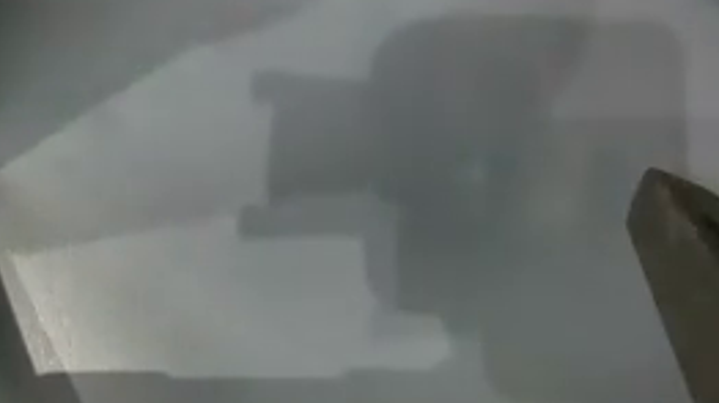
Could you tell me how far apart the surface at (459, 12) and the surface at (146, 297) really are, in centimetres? 6.8 centimetres
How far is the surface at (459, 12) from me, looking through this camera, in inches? 6.0 inches
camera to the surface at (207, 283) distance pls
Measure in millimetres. 134 millimetres
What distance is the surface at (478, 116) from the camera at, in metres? 0.150 metres
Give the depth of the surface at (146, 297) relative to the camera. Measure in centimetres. 13.1 centimetres
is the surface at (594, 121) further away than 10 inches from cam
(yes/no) no
